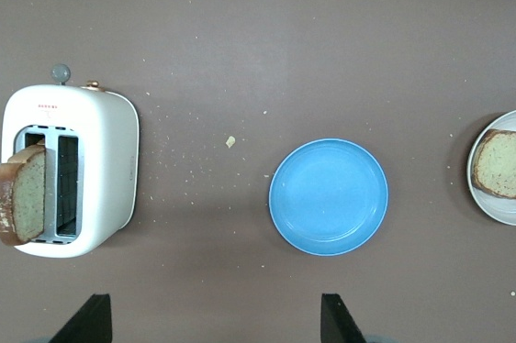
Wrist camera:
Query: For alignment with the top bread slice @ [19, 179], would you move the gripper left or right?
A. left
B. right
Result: A. left
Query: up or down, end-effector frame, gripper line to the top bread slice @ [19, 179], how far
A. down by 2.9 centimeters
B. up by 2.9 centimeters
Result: B. up by 2.9 centimeters
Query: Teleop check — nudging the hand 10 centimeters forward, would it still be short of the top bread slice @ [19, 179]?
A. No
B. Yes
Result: B. Yes
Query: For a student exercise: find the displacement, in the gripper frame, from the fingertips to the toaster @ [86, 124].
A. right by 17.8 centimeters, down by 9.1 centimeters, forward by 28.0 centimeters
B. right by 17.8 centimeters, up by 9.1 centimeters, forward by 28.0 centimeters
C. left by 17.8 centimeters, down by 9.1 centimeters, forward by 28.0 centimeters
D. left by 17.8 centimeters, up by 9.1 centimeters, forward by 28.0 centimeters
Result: D. left by 17.8 centimeters, up by 9.1 centimeters, forward by 28.0 centimeters
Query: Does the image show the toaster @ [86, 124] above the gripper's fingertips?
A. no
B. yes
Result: B. yes
